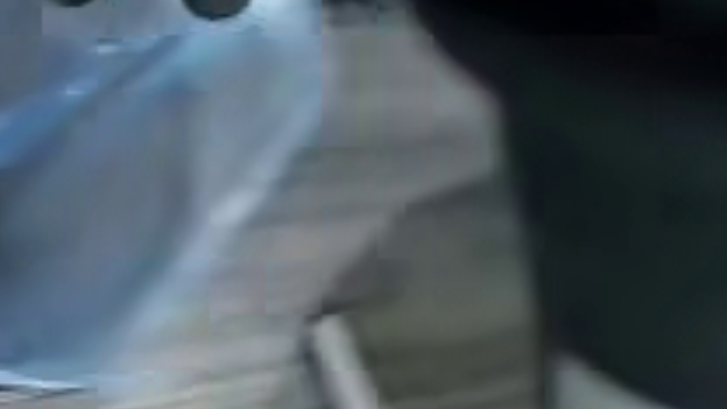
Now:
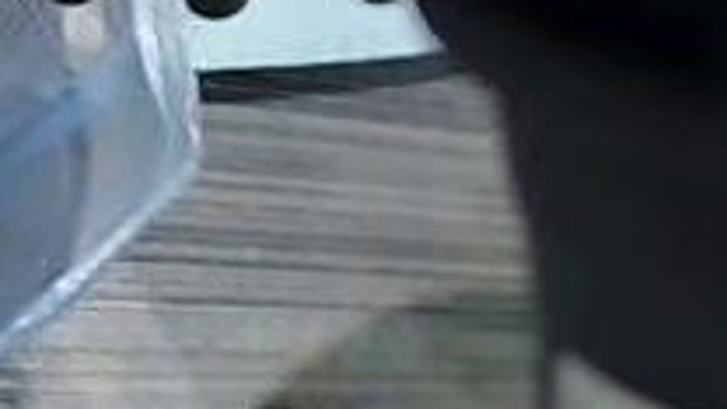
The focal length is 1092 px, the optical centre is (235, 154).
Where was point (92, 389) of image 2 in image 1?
[157, 322]
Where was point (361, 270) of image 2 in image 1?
[385, 183]
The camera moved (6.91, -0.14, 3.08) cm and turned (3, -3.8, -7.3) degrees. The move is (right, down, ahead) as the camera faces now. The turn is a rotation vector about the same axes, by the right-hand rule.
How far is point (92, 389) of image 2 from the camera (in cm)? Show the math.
In image 1: (157, 322)
Lens distortion: small
Corrected for the turn = (157, 322) rotated by (-3, 3.8, 7.3) degrees = (205, 374)
Disparity in x = 205 − 92 = 113 px
Pixels from centre = 205 − 235 = -30 px
Depth = (focal length × move right − pixels from centre × move ahead) ÷ disparity = (1092 × 6.91 − (-30) × 3.08) ÷ 113 = (7545.72 − (-92.4)) ÷ 113 = 7638.12 ÷ 113 = 67.6 cm
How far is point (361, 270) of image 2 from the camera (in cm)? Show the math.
In image 1: (385, 183)
Lens distortion: small
Corrected for the turn = (385, 183) rotated by (-3, 3.8, 7.3) degrees = (451, 265)
Disparity in x = 451 − 361 = 90 px
Pixels from centre = 451 − 235 = 216 px
Depth = (focal length × move right − pixels from centre × move ahead) ÷ disparity = (1092 × 6.91 − 216 × 3.08) ÷ 90 = (7545.72 − 665.28) ÷ 90 = 6880.44 ÷ 90 = 76.4 cm
